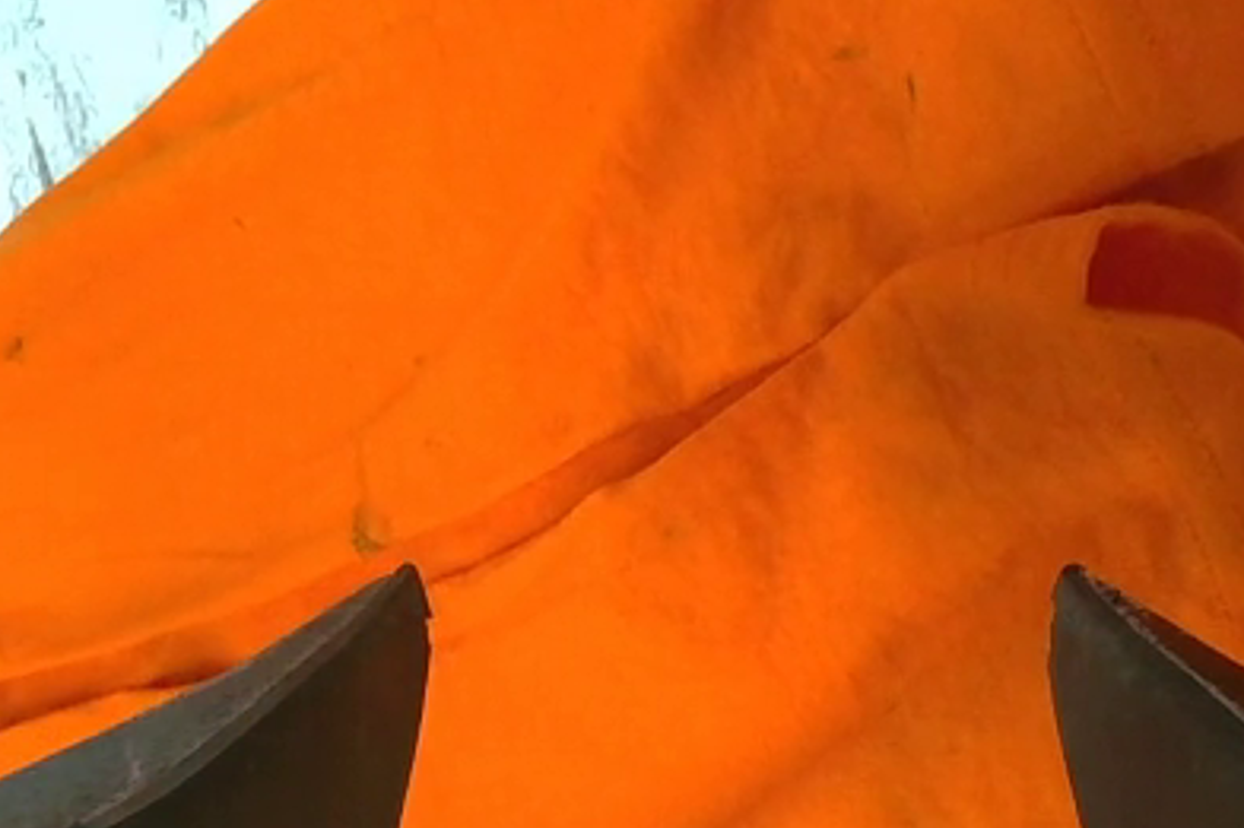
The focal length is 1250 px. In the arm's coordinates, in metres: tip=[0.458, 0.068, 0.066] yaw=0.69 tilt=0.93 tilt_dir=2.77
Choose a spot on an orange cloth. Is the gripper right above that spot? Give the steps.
Orange cloth: pixel (804, 201)
Going straight down, the gripper lands at: (906, 546)
Offset right in the picture ≈ -0.016 m
Offset up in the picture ≈ 0.052 m
Picture right, in the arm's axes = (cos(yaw), sin(yaw)) = (cos(0.69), sin(0.69)) = (0.771, 0.637)
Picture up, in the arm's axes = (-sin(yaw), cos(yaw)) = (-0.637, 0.771)
Move = offset right · picture right + offset up · picture up = -0.016 · (0.771, 0.637) + 0.052 · (-0.637, 0.771) = (-0.045, 0.030) m
Goal = tip + move = (0.458, 0.068) + (-0.045, 0.030) = (0.413, 0.098) m
Distance to move = √((-0.045)² + 0.030²) = 0.054 m
Lined up (within 0.02 m)? 0.054 ≥ 0.02, so no
